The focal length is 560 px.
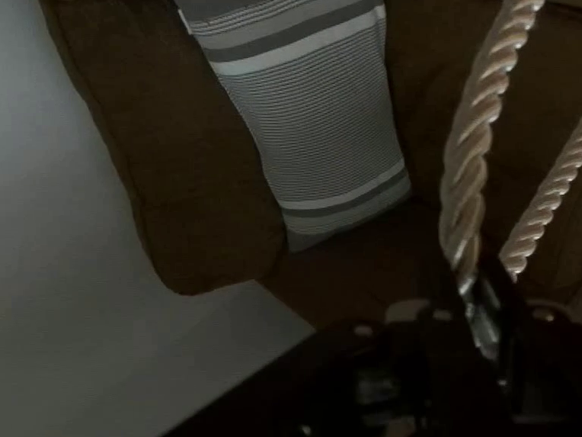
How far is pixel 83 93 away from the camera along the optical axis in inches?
41.56

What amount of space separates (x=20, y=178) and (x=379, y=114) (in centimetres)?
70.6

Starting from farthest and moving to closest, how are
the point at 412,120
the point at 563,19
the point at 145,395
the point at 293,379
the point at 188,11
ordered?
the point at 145,395, the point at 412,120, the point at 188,11, the point at 563,19, the point at 293,379

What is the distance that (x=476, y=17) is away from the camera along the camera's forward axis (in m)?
0.78

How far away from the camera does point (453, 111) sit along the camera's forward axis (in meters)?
0.92

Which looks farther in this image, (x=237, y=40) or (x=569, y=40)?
(x=237, y=40)

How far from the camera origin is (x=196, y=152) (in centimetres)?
106.9

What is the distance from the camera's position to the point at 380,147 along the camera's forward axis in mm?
1071

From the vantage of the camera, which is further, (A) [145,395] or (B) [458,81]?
(A) [145,395]

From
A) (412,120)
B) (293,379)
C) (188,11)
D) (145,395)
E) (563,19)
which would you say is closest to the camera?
(293,379)

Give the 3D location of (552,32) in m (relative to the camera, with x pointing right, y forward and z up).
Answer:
(0.345, 0.709, 0.246)

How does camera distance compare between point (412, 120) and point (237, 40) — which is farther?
point (412, 120)

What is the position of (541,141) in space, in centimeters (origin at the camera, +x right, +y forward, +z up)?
(38.1, 81.7, 11.8)

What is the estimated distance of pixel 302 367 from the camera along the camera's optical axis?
107 millimetres

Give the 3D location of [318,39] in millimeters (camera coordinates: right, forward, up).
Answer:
(44, 894, 284)

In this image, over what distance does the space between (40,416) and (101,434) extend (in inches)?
6.32

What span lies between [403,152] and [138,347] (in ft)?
2.93

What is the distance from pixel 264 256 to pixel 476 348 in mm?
1121

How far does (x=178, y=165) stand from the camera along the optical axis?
3.595 ft

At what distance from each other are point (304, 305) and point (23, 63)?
67.8 centimetres

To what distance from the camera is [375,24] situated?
91.6 centimetres

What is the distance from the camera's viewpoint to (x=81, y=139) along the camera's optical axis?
1.18 m
